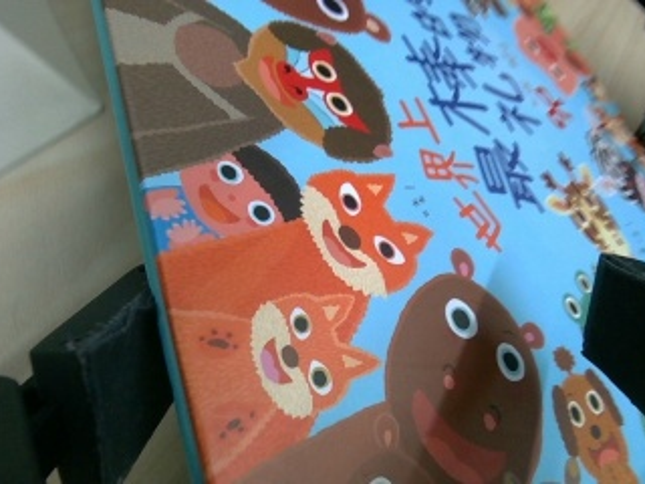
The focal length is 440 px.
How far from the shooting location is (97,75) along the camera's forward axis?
162 millimetres

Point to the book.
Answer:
[492, 202]

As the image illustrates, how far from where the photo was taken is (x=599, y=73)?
34.1 cm

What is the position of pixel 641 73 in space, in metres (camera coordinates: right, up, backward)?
(0.292, 0.154, -0.376)

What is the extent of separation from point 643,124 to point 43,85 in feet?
0.906

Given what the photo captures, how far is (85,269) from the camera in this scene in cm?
13.2

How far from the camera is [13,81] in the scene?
147mm

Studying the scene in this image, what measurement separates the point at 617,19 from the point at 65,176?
50.5 cm

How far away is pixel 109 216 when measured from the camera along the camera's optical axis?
0.141m

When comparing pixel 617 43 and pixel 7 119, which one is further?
pixel 617 43

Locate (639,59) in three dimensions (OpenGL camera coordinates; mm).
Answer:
(300, 173, -389)

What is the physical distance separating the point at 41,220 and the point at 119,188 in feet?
0.078

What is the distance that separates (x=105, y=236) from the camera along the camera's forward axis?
0.138 meters

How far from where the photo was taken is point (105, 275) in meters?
0.133

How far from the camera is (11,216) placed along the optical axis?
13.0cm
